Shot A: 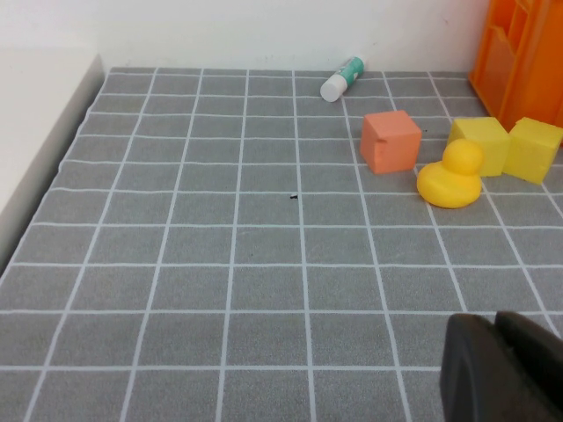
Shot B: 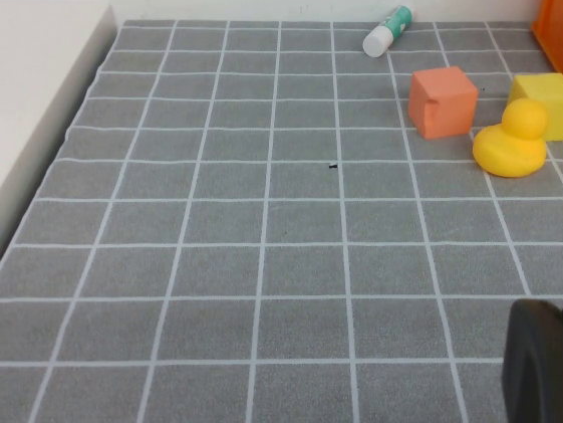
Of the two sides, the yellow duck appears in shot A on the right.
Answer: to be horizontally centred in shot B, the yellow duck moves left.
